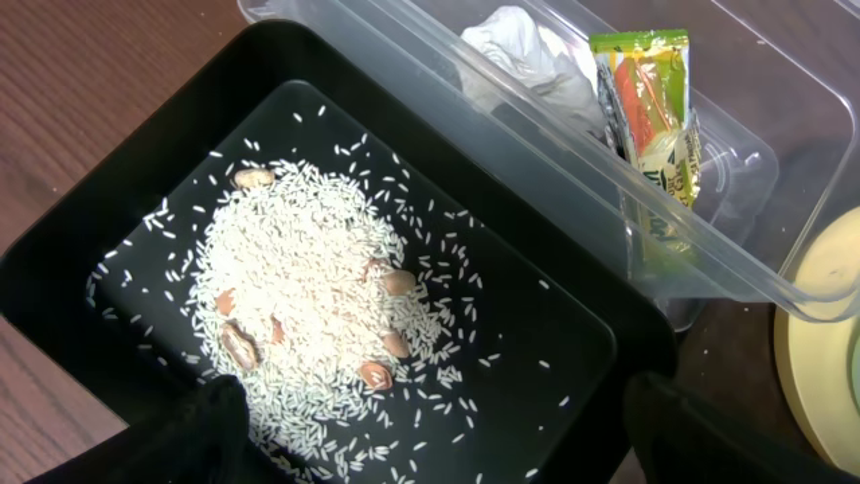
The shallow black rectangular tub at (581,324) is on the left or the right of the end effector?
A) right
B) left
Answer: A
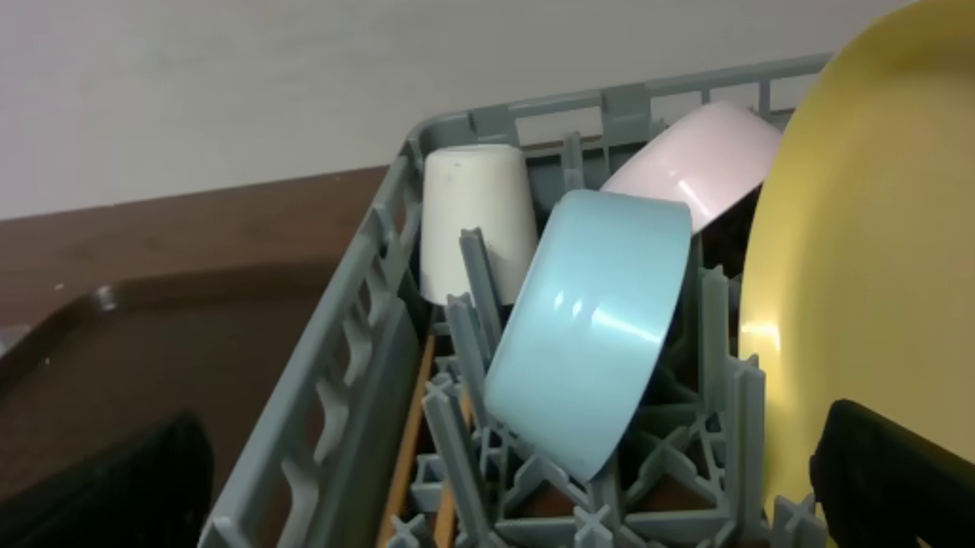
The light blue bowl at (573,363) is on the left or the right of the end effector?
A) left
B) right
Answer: B
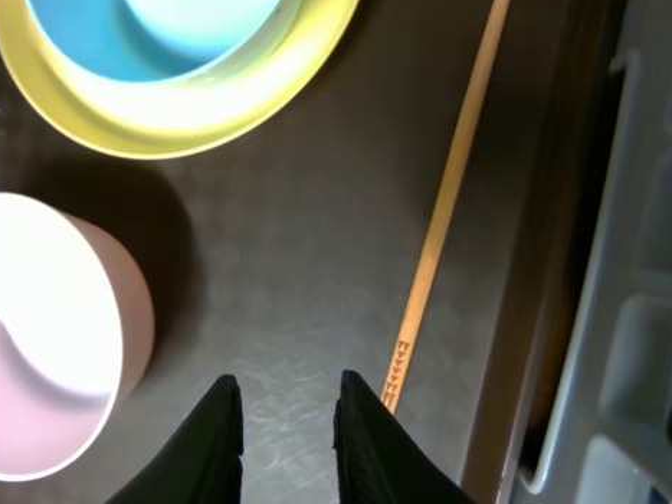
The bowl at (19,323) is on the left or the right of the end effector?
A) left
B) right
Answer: A
